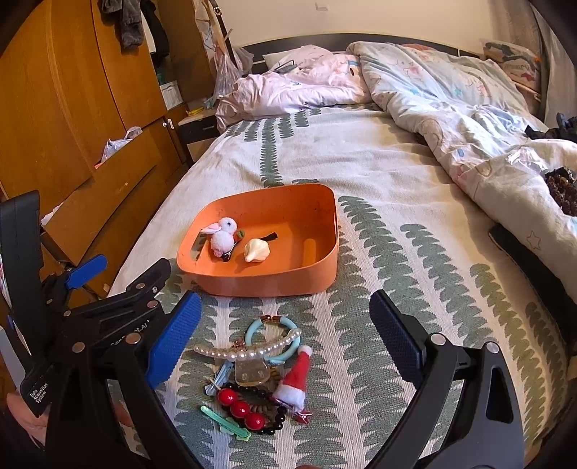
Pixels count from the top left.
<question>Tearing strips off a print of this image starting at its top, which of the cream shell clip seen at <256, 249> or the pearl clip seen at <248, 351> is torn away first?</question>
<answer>The cream shell clip</answer>
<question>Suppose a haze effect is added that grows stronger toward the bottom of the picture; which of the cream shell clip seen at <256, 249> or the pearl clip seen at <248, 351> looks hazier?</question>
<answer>The pearl clip</answer>
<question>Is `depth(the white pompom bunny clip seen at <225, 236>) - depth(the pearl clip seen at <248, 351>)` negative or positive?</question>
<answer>Positive</answer>
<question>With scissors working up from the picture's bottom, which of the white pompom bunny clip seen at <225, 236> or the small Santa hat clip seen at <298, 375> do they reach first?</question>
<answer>The small Santa hat clip</answer>
